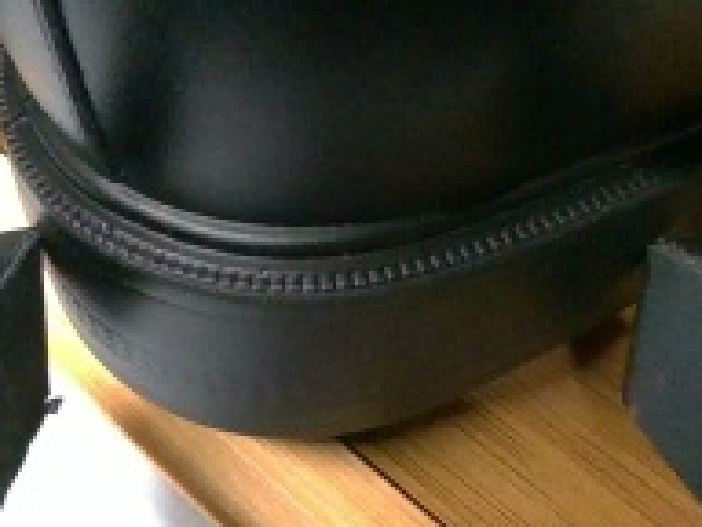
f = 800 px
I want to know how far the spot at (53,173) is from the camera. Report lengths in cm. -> Approx. 8.2 centimeters
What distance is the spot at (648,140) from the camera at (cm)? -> Approx. 8.2 centimeters
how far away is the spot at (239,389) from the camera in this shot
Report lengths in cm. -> Approx. 8.7 centimeters
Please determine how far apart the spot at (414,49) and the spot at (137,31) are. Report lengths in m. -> Approx. 0.026 meters
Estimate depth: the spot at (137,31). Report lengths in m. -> Approx. 0.073 meters
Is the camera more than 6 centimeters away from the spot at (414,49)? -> Yes
